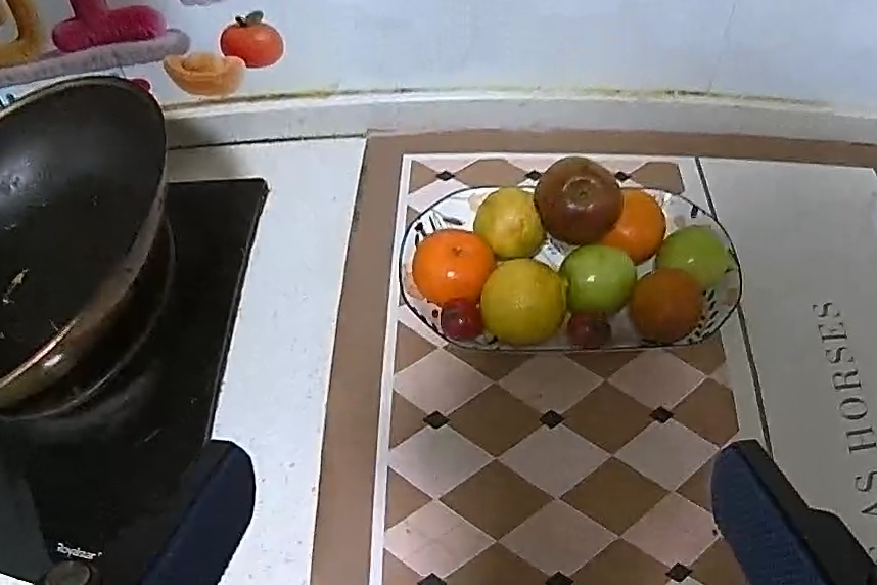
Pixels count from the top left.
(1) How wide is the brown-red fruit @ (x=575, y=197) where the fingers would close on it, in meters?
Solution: about 0.065 m
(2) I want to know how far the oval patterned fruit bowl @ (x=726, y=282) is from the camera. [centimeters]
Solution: about 48.9 cm
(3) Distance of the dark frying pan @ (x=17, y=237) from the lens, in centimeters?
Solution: about 46.5 cm
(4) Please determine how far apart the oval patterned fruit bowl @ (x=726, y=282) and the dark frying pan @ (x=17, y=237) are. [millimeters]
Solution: about 633 mm
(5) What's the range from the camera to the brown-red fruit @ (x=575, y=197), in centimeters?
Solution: about 44.1 cm
